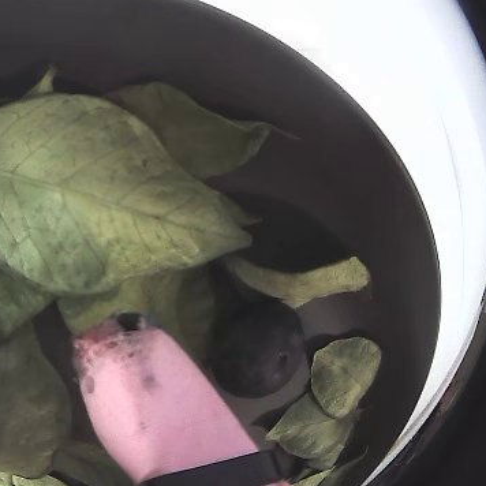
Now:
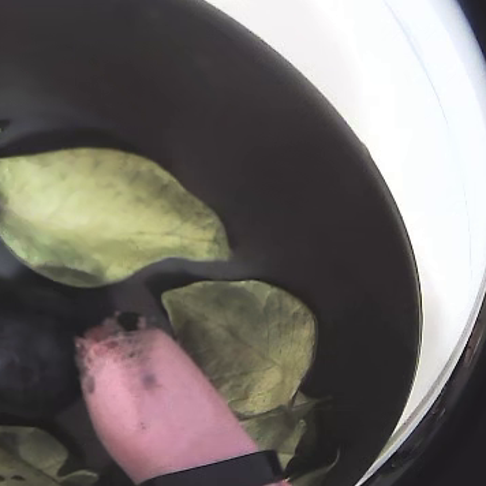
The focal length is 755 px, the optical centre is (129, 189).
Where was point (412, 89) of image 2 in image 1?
out of view
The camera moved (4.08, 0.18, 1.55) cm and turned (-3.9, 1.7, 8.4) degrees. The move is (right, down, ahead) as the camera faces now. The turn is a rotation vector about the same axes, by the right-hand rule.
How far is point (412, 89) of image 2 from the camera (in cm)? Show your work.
Same point in image 1: out of view, so can't triangulate
Depth by eye ≈ 12.7 cm
